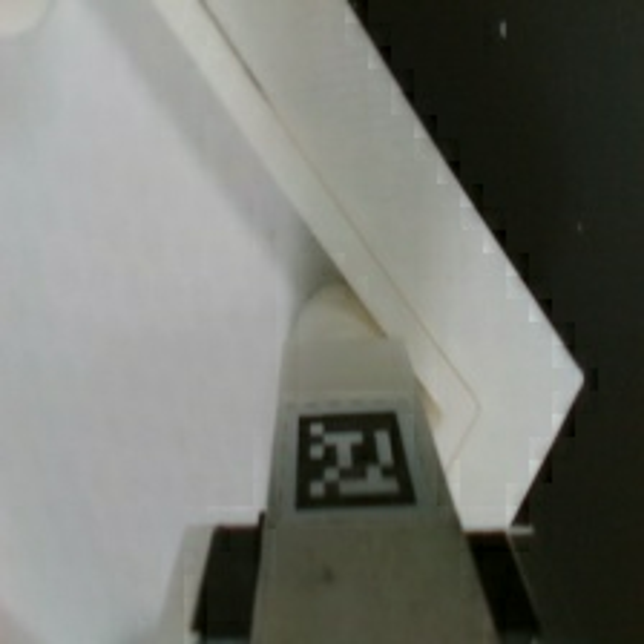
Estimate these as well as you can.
For the point at <478, 386> versus the point at <283, 297>, closer to the camera is the point at <478, 386>.
The vector from the point at <435, 383> to the point at <478, 386> has a length of 0.012 m.
From where the picture was taken, the point at <576, 490> is about 0.159 m away.
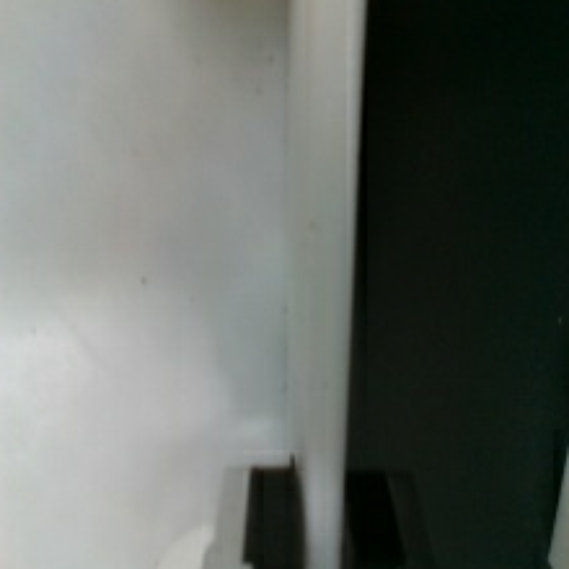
For the point at <492, 96> versus the point at <415, 340>, closer to the camera is the point at <492, 96>.
The vector from the point at <430, 477> to the point at <492, 96> has a length of 0.069 m.
From where the picture was taken, the point at <430, 477> is about 0.132 m away.
